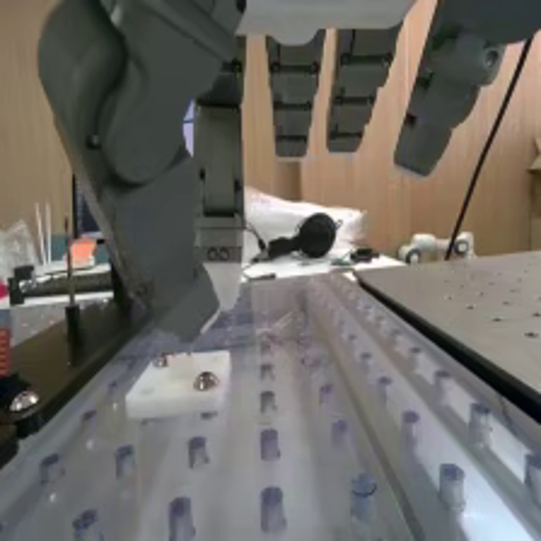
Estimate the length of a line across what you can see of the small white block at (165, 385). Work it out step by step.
Actual span ≈ 4.0 cm
Endpoints: (132, 388), (228, 382)
Apparent span = √((228 − 132)² + (388 − 382)²) = 96 px
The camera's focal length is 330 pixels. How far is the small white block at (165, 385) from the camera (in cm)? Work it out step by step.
Depth = focal length × actual span / apparent span = 330 × 4.0 / 96 = 13.8 cm
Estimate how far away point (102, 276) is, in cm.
92.5
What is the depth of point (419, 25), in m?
2.473
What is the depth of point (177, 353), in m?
0.191
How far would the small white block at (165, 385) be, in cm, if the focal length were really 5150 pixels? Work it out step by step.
Depth = focal length × actual span / apparent span = 5150 × 4.0 / 96 = 214.6 cm
